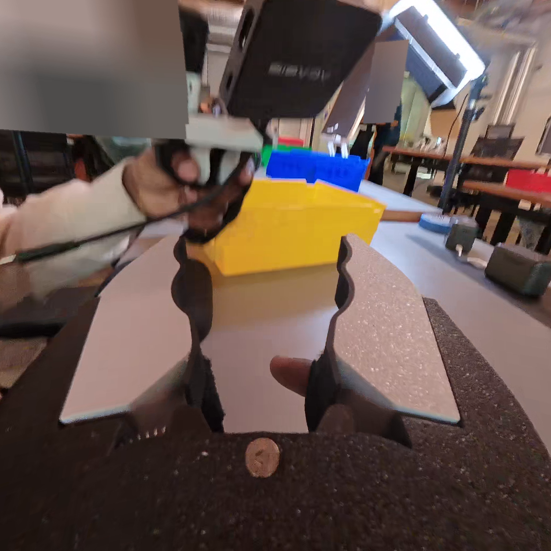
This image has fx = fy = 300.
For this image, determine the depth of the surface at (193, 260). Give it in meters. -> 0.410 m
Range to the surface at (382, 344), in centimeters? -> 7.8 cm
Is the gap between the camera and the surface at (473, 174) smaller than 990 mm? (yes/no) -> no
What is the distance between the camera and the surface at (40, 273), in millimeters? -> 286 mm
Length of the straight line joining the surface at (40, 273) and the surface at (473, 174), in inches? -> 110.9 in
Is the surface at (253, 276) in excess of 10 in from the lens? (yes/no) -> yes
